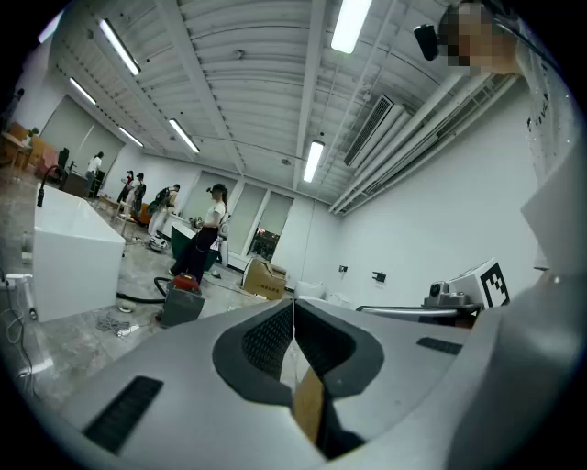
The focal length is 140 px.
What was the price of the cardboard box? The photo cannot tell that.
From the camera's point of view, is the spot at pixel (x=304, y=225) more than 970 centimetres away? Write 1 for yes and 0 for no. 0
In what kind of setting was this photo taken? A large indoor room with fluorescent lights.
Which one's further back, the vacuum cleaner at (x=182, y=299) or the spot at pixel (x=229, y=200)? The spot at pixel (x=229, y=200).
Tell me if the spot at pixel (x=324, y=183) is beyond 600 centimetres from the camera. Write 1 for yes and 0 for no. 0
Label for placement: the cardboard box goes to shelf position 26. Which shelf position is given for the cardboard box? The cardboard box is assigned to shelf position 26.
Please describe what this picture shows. A wide-angle view past a pair of dark gripper fingers shows a white-walled room with several people standing about, a cardboard box, a white tub-like object and a red and grey machine with a hose on the floor.
